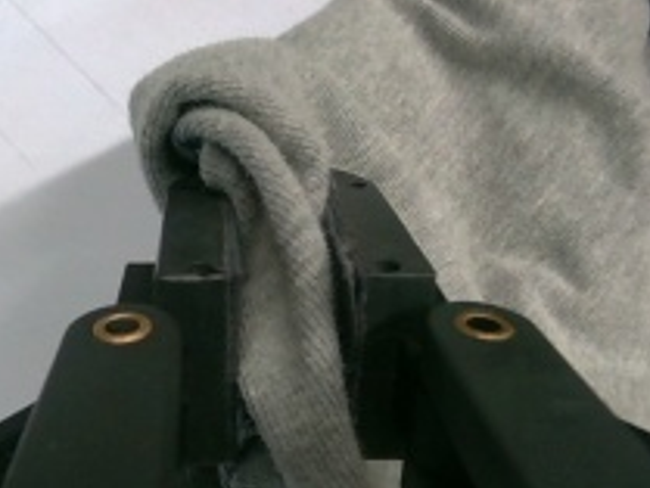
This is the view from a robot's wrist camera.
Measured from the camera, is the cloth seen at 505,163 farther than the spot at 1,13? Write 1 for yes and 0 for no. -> 0
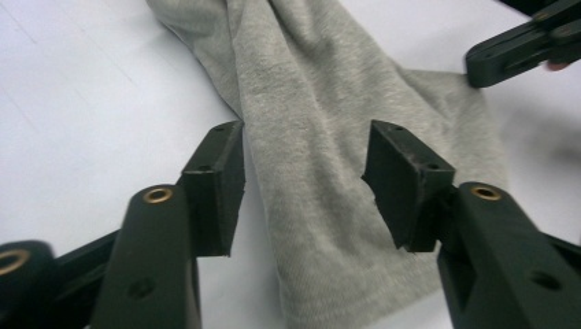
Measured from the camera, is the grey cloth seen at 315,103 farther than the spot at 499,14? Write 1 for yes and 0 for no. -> 0
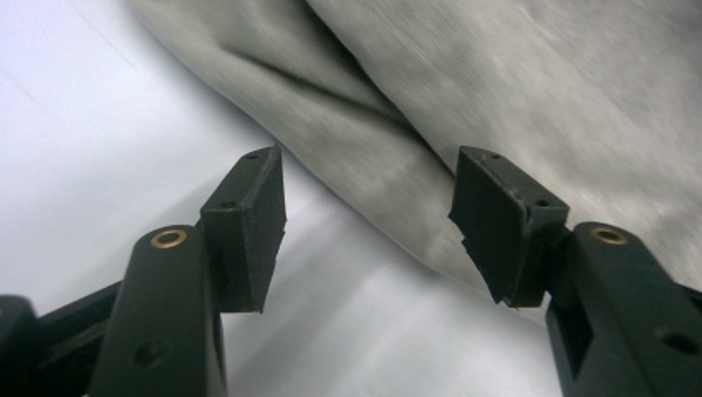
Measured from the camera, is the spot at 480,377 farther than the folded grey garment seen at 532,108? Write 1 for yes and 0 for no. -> 0
